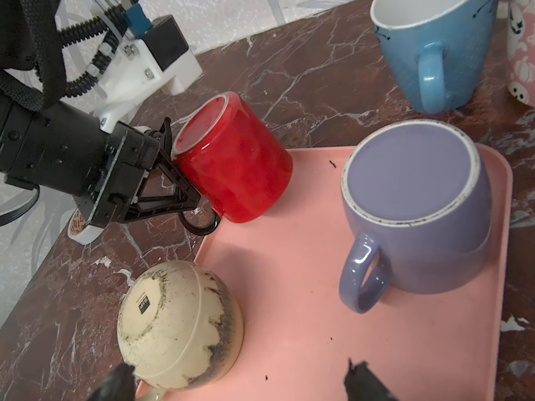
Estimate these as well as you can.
A point further along the ray from the upside-down purple mug at x=420, y=211 past the red mug at x=237, y=159 lies on which side of the red mug at x=237, y=159, right or left?
Left.
Turn the image a quarter turn anticlockwise: which of the upside-down purple mug at x=420, y=211 or the upside-down cream mug at x=175, y=325 is then nearer the left-hand edge?
The upside-down purple mug.
Sweeping the upside-down purple mug at x=420, y=211 closer to the red mug at x=237, y=159: fingers go on which side of the upside-down purple mug at x=420, y=211, left or right, in the camera view?
Right.
Making a collage where they overlap and the real depth order is kept, which of the upside-down purple mug at x=420, y=211 or the red mug at x=237, y=159 goes behind?
The red mug.
